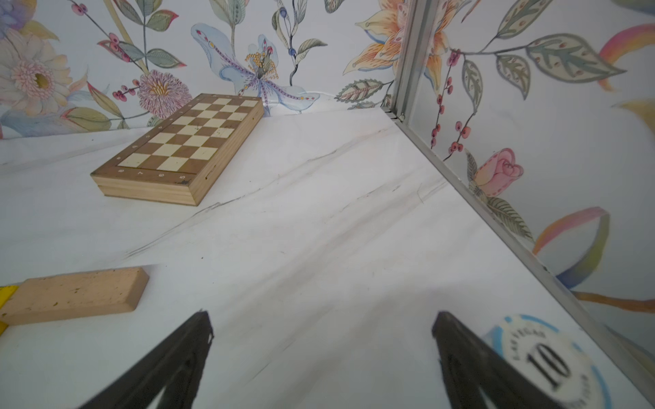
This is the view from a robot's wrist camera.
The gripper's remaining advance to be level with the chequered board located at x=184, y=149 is 22.2cm.
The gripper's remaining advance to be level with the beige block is 6.1cm.
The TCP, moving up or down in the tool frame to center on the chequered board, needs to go 0.7cm up.
